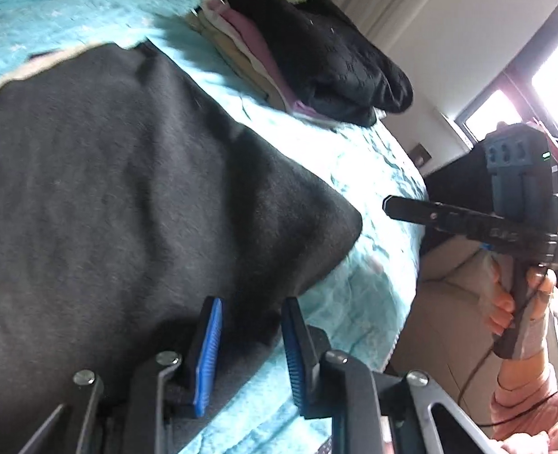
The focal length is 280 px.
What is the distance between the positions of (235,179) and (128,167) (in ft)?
0.23

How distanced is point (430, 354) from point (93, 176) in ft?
2.01

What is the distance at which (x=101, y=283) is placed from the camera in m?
0.11

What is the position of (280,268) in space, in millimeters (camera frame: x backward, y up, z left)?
(-159, -24, -1)

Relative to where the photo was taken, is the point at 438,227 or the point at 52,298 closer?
the point at 52,298

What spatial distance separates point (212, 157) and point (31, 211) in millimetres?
123

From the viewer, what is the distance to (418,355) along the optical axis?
486 millimetres

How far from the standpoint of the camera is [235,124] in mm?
203

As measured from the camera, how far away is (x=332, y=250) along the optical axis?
178 millimetres

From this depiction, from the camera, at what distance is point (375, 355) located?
18.2 cm

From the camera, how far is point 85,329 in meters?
0.10

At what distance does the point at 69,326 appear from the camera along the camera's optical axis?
9.4 cm

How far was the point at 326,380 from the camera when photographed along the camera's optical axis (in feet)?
0.24

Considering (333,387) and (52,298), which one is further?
(52,298)

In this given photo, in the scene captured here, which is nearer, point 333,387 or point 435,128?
point 333,387

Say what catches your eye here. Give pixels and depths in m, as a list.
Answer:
- dark grey flat knit garment [83, 205]: 0.125 m

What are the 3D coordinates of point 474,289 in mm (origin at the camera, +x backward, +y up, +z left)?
(-468, -126, -418)

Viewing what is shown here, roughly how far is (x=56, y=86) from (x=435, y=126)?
117.3cm
